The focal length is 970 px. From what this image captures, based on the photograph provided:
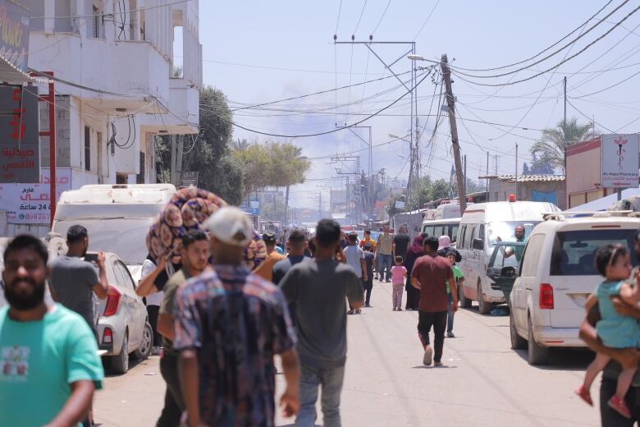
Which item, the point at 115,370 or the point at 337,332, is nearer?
the point at 337,332

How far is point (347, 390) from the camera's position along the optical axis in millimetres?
11219

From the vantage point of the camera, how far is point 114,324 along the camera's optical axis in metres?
12.1

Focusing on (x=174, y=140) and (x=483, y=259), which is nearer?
(x=483, y=259)

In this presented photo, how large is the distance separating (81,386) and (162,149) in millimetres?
46010

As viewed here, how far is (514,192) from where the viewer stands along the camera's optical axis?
55.8 meters

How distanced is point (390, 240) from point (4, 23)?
51.1 ft

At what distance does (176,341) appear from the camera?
4.33 meters

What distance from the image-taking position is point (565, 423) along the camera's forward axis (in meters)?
9.04

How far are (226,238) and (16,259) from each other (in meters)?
0.93

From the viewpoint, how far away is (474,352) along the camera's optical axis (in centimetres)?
1443

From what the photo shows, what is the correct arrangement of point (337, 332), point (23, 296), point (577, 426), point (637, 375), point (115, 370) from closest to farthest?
point (23, 296)
point (637, 375)
point (337, 332)
point (577, 426)
point (115, 370)

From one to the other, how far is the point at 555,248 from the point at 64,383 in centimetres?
893

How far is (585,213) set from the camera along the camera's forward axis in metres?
13.7

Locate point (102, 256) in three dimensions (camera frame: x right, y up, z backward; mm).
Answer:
(-1912, -379, -8562)

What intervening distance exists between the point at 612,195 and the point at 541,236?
20.6 m

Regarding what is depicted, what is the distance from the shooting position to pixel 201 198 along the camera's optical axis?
7.27 m

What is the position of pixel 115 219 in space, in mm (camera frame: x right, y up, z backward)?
(-3831, -115, -18188)

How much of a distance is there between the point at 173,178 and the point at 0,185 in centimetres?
1615

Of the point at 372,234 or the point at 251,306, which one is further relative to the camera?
the point at 372,234

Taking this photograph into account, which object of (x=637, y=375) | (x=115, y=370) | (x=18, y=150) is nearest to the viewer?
(x=637, y=375)

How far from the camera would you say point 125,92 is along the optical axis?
84.1 ft

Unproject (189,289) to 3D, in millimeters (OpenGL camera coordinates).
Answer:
(-588, -341, -4363)
